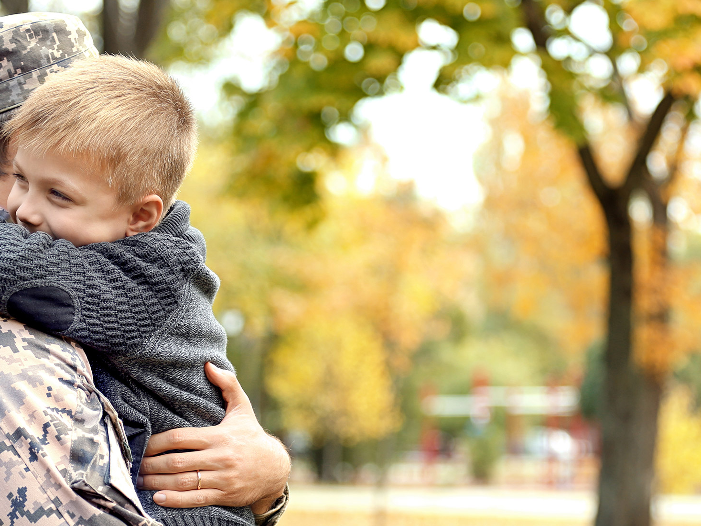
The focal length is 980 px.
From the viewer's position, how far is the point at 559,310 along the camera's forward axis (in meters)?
32.1

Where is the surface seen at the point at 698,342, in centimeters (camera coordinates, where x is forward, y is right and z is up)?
(1308, 462, -106)

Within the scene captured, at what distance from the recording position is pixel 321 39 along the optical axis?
7.86 meters

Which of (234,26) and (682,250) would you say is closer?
(234,26)

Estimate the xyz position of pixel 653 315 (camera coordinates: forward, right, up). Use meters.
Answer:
(11.97, 3.68, -0.64)

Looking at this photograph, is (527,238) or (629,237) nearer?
(629,237)

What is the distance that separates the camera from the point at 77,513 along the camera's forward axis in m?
1.25

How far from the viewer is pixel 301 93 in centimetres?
797

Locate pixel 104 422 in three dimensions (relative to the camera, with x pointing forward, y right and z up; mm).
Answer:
(1356, -339, -220)

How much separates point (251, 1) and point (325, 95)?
4.16ft

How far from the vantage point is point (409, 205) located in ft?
58.6

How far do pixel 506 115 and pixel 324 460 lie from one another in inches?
452

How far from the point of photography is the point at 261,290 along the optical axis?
60.6 ft

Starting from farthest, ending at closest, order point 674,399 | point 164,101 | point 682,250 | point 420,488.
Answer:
point 682,250 → point 420,488 → point 674,399 → point 164,101

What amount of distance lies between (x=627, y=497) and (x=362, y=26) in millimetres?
5878

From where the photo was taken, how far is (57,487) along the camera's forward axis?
1254mm

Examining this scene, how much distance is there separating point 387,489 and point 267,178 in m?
13.7

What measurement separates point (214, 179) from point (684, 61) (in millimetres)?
14026

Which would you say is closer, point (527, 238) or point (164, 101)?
point (164, 101)

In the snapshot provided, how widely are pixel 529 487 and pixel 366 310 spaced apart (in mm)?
7407

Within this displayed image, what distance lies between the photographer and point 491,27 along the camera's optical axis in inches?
294

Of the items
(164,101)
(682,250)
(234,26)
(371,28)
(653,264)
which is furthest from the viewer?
(682,250)

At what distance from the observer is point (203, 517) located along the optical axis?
149cm
